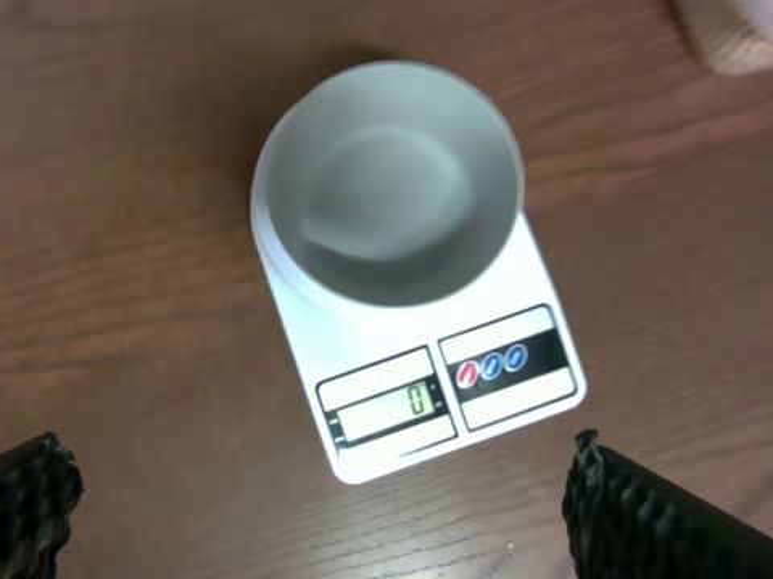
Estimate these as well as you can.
The lateral offset of the white scale near (501,407) from the gripper fingertips is ten centimetres right.
Looking down the gripper's axis, the fingertips are behind the pale bowl near (390,190) by twenty-one centimetres.
Counting only the direction the gripper points, the white scale near (501,407) is ahead of the jaw tips by sixteen centimetres.
The pale bowl near (390,190) is positioned to the gripper's right.
